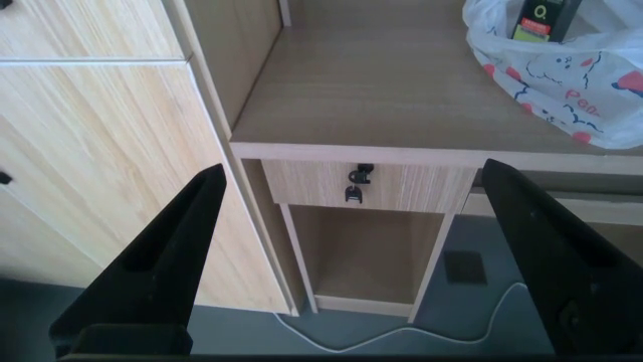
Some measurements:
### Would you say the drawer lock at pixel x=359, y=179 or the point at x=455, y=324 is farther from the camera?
point at x=455, y=324

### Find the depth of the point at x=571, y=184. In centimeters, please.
43.7

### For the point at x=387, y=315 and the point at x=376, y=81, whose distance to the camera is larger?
point at x=387, y=315

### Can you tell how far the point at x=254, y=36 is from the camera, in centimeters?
45.6

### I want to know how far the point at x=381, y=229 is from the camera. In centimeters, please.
92.8

